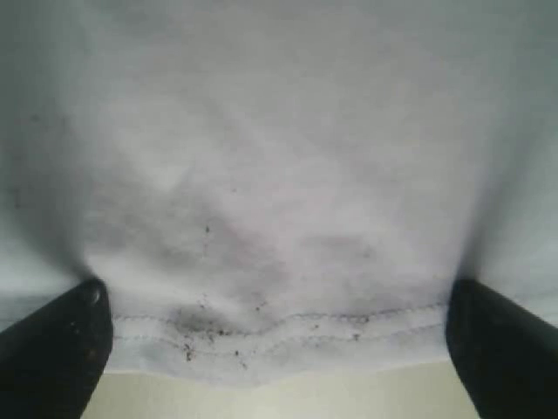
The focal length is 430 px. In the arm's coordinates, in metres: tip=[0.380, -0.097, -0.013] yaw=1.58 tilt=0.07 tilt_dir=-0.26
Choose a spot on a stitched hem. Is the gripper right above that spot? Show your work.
Stitched hem: pixel (280, 336)
Spot straight below the gripper: (283, 308)
Gap right in the picture ≈ 0.000 m
Gap up in the picture ≈ -0.008 m
Picture right, in the arm's axes = (cos(yaw), sin(yaw)) = (cos(1.58), sin(1.58)) = (-0.009, 1.000)
Picture up, in the arm's axes = (-sin(yaw), cos(yaw)) = (-1.000, -0.009)
Move = gap right × picture right + gap up × picture up = 0.000 × (-0.009, 1.000) + (-0.008) × (-1.000, -0.009) = (0.008, 0.000) m
Goal = tip + move = (0.380, -0.097) + (0.008, 0.000) = (0.388, -0.097) m
Distance to move = √(0.008² + 0.000²) = 0.008 m
Lined up (within 0.02 m)? 0.008 < 0.02, so yes
